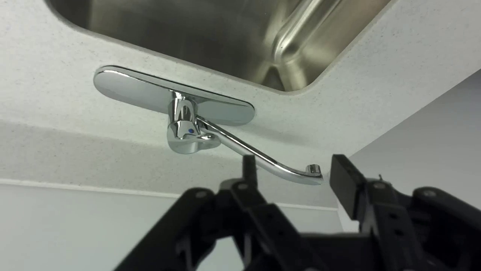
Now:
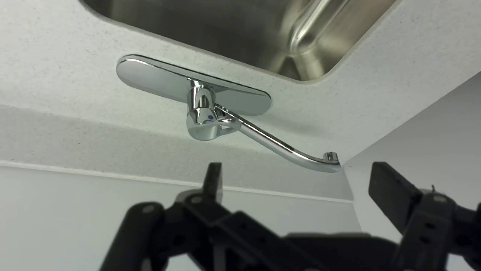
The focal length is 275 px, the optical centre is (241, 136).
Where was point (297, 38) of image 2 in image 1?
[281, 47]
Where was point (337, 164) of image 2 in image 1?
[320, 177]
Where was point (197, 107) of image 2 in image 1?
[177, 120]
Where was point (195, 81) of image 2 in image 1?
[176, 92]
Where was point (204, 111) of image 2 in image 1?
[185, 124]
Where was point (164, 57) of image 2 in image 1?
[143, 68]
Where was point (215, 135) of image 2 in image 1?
[196, 149]
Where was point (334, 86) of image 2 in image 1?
[317, 97]
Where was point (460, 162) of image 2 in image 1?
[441, 171]
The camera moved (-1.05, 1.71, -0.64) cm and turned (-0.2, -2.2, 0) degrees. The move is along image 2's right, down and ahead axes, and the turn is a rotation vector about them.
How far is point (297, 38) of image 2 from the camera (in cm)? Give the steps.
Match in image 1: (281, 47)
Lens distortion: small
With the camera's turn undone = (281, 47) rotated by (0.2, 2.2, 0) degrees = (292, 45)
Parallax in y = 45 - 38 = 7 px, too small to triangulate
Depth: about 54.4 cm
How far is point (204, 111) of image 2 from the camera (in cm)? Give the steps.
Match in image 1: (185, 124)
Lens distortion: small
With the camera's turn undone = (185, 124) rotated by (0.2, 2.2, 0) degrees = (196, 123)
Parallax in y = 123 - 111 = 12 px
Pixels from centre = 123 - 136 = -13 px
Depth = (focal length * move down - pixels from centre * move ahead) / parallax = (275 * 1.71 - (-13) * (-0.64)) / 12 = (470.25 - 8.32) / 12 = 461.93 / 12 = 38.5 cm
